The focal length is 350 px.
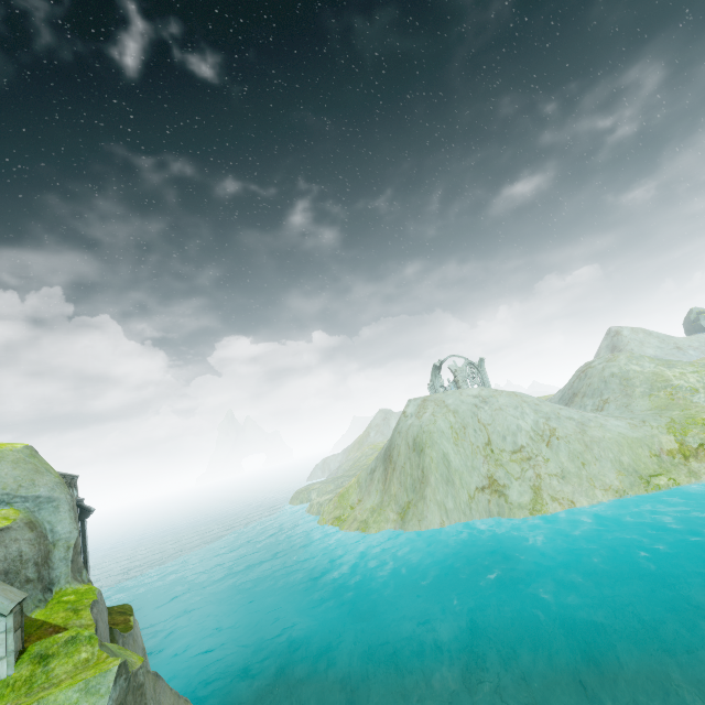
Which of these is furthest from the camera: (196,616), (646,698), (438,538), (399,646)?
(196,616)

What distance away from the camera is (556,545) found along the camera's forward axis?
1838 cm

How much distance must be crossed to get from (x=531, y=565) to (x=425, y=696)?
315 inches

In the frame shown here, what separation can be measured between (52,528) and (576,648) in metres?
20.0

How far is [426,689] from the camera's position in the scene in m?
15.9

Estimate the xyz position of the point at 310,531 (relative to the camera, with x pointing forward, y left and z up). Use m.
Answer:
(37.88, 4.56, -19.23)

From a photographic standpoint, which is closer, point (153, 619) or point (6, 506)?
point (6, 506)

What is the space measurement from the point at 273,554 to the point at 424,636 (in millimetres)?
23429

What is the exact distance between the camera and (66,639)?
6.91 meters

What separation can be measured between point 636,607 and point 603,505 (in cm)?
557

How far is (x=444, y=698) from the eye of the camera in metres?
15.4

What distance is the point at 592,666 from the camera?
14.3 metres

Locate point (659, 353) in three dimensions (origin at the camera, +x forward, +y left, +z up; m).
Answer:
(61.78, -53.77, -0.10)

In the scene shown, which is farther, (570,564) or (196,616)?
(196,616)

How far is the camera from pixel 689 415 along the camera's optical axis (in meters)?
22.1

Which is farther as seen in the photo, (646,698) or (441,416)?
(441,416)

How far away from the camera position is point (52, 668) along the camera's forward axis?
6496 mm

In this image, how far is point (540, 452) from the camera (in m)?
23.4

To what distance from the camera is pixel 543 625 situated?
15602 mm

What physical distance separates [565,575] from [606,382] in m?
17.4

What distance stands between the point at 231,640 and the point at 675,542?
24400 mm

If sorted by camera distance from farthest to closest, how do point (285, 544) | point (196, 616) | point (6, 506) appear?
point (285, 544) > point (196, 616) > point (6, 506)

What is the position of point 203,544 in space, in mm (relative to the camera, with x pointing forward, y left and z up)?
(75125, 31811, -40967)
